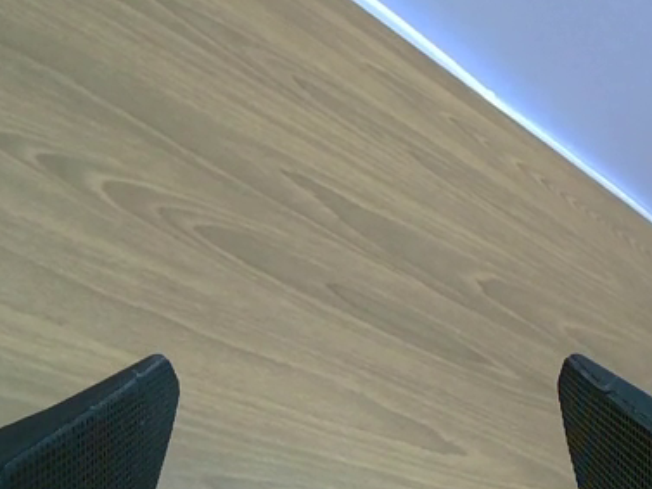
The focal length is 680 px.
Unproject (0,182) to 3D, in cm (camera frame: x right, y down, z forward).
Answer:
(-16.5, -3.1, 36.4)

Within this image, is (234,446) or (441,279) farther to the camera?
(441,279)

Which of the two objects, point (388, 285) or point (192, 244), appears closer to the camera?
point (192, 244)

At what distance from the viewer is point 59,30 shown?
0.430 m

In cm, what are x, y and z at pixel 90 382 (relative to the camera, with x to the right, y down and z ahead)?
(-11.5, 6.8, 33.9)

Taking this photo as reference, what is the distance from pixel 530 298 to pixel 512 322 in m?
0.043

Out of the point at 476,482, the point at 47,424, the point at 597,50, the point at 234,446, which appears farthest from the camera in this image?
the point at 597,50

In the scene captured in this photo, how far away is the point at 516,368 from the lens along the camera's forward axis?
0.527 m

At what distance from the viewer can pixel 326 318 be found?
1.448 ft

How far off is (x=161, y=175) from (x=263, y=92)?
122 millimetres

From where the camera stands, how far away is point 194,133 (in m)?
0.451

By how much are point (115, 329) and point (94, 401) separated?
0.251 metres

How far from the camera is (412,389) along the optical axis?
0.456 meters

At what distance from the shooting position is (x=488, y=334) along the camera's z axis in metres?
0.527

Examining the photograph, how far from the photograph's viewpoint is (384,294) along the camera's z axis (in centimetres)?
48.2

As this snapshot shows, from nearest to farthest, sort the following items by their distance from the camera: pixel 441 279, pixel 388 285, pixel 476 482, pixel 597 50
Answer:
pixel 476 482 → pixel 388 285 → pixel 441 279 → pixel 597 50

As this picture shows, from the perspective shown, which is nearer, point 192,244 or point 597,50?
point 192,244

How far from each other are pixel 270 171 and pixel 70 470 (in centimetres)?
37.8

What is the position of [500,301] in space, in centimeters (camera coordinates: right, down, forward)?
(14.7, 4.8, 55.5)

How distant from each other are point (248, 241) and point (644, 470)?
13.96 inches

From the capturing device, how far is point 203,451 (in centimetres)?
35.4

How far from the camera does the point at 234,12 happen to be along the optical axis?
1.738ft

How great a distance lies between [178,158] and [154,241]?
0.064 meters
